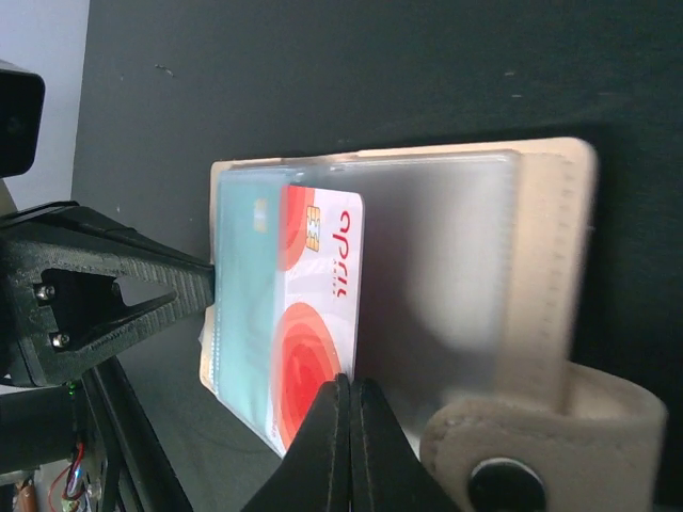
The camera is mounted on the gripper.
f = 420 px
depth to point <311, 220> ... 11.5 cm
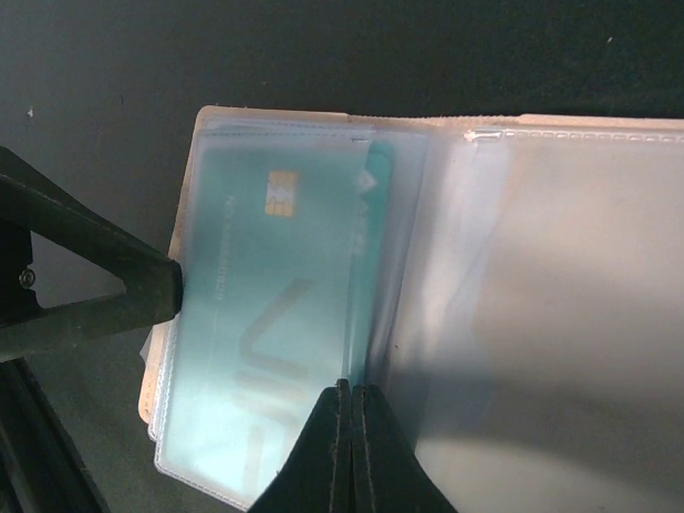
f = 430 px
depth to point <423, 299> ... 9.1 cm
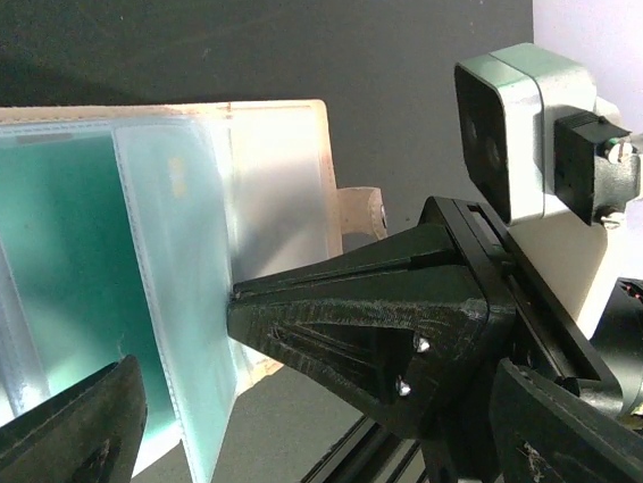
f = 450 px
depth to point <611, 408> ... 10.9 cm
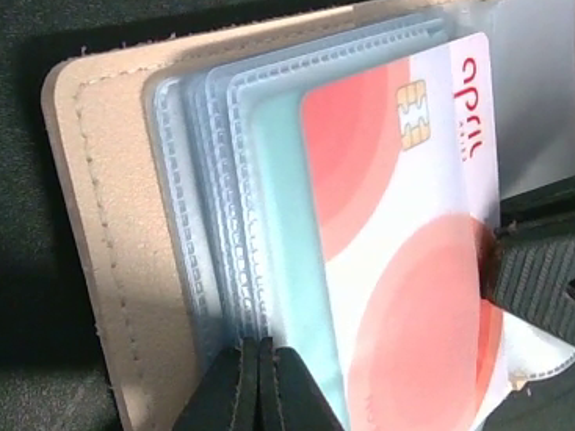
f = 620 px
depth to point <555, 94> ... 16.2 cm
